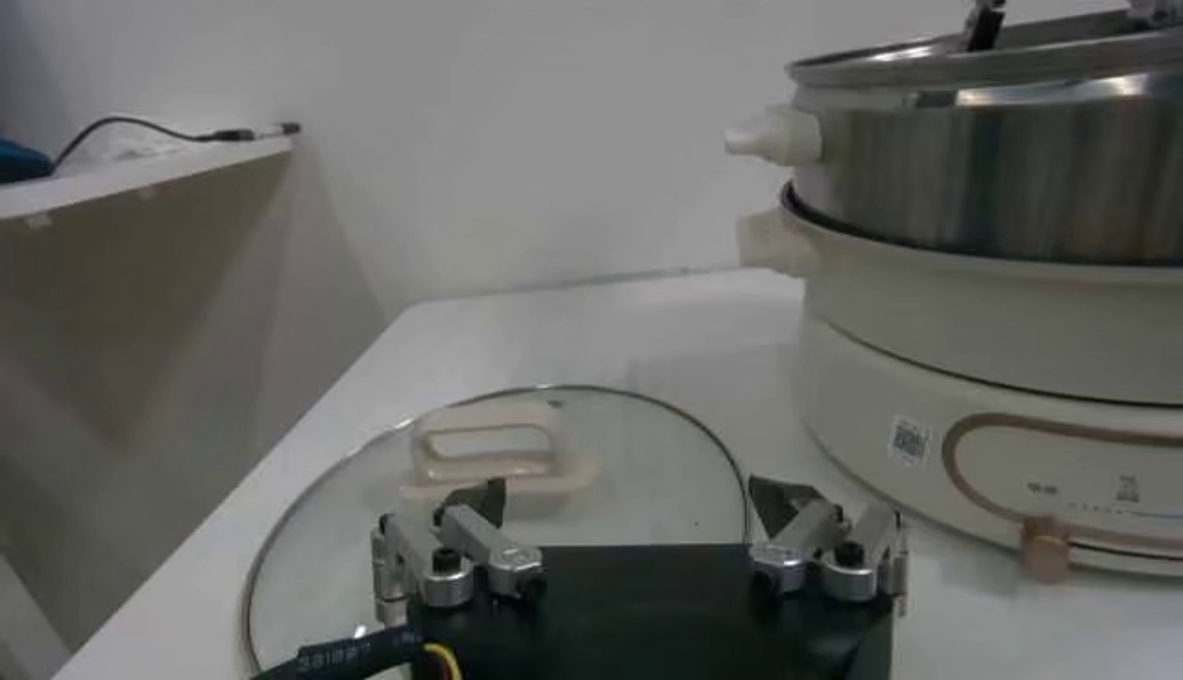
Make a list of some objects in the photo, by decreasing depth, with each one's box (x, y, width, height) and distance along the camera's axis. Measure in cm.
white wall shelf: [0, 137, 292, 88]; 39.7 cm
glass pot lid: [240, 386, 510, 283]; 34.1 cm
white electric cooker: [728, 13, 455, 567]; 22.9 cm
stainless steel steamer pot: [780, 11, 403, 253]; 20.1 cm
glass pot lid: [789, 11, 394, 78]; 18.6 cm

